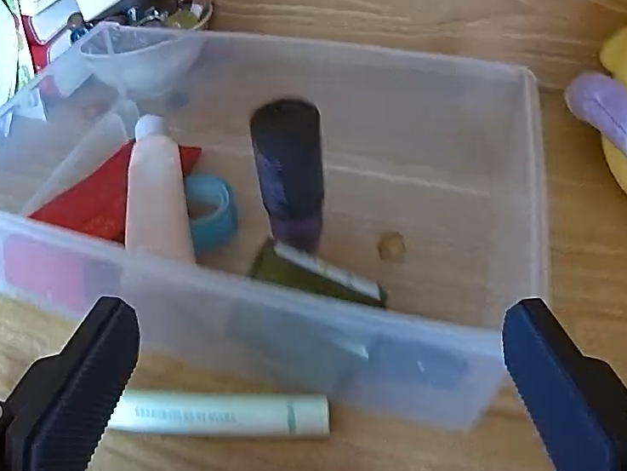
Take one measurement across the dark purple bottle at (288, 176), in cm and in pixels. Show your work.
Actual size: about 2.4 cm
Edge pixels: (258, 178), (323, 174)
Size in pixels = sqrt((323 - 258)^2 + (178 - 174)^2) = 65 px
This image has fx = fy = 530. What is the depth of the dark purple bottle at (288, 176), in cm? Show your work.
Distance = focal length * actual size / size in pixels = 530 * 2.4 / 65 = 19.6 cm
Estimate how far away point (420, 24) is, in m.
0.37
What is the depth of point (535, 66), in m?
0.36
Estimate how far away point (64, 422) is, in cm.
6.9
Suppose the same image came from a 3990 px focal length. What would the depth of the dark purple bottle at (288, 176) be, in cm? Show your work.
Distance = focal length * actual size / size in pixels = 3990 * 2.4 / 65 = 147.3 cm
